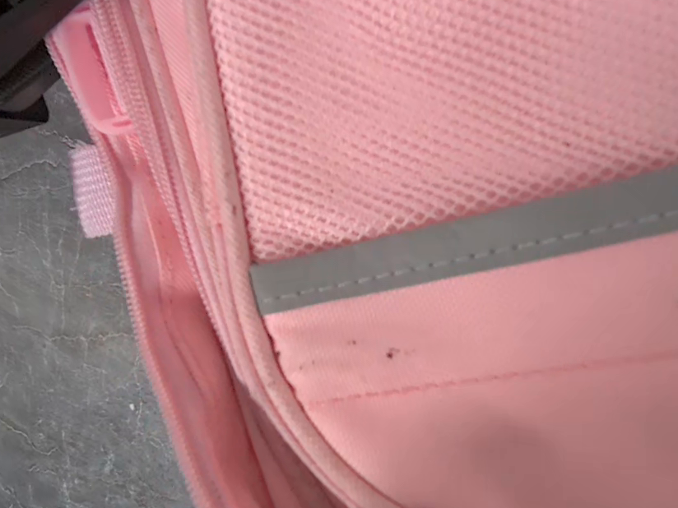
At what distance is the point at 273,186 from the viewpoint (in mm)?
128

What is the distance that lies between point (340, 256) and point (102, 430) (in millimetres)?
189

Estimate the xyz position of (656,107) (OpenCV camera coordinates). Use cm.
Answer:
(5.3, -2.2, 9.4)

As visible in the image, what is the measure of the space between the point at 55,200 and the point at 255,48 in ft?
0.60

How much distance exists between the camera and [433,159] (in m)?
0.11

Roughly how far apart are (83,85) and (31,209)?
0.14m

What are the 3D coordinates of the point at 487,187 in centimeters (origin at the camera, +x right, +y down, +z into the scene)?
(2.9, -1.2, 10.8)

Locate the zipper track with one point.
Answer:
(151, 357)

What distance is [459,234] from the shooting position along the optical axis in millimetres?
110

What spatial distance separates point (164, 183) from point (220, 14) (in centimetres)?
4.6

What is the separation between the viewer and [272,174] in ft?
0.42

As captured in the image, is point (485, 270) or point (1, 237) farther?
point (1, 237)

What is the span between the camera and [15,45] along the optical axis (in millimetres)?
143

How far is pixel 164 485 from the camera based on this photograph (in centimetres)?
23.9

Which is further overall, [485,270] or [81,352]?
[81,352]

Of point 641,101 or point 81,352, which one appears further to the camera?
point 81,352

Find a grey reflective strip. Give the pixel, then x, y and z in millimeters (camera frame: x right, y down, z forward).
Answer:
(652, 193), at (53, -9, 96)

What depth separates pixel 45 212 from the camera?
27.0 centimetres

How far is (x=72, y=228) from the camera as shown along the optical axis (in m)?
0.26
